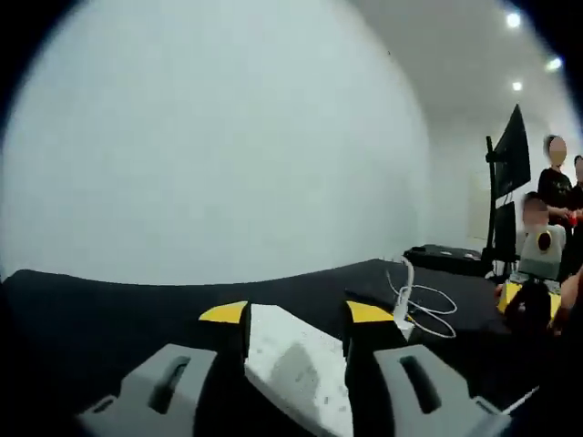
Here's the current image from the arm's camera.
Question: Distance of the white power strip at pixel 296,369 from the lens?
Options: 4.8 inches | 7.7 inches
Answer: 4.8 inches

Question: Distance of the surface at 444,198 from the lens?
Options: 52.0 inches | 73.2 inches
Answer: 73.2 inches

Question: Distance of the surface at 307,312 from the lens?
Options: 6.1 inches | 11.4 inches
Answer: 11.4 inches

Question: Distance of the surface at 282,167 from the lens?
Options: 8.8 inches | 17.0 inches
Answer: 17.0 inches

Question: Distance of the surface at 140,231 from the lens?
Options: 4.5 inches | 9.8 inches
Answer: 9.8 inches

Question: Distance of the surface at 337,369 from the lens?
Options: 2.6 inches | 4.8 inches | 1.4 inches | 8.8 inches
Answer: 4.8 inches

